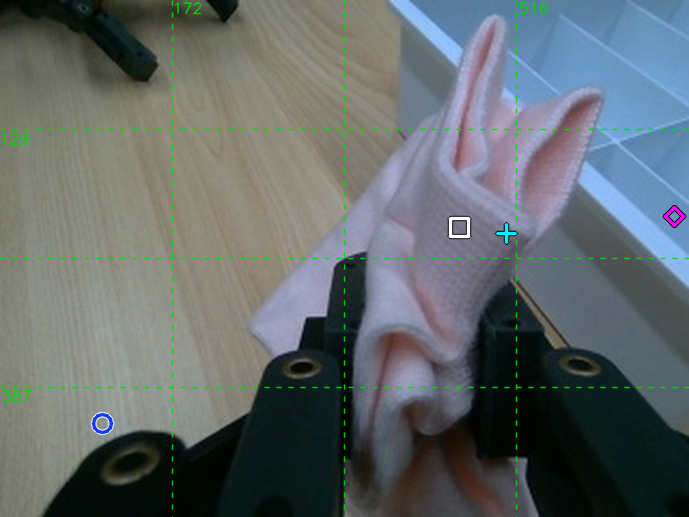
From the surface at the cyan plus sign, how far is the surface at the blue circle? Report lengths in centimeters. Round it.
approximately 18 cm

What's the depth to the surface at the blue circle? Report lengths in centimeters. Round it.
approximately 19 cm

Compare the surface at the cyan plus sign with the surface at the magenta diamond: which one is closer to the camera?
the surface at the cyan plus sign

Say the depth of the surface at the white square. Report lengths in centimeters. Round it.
approximately 7 cm

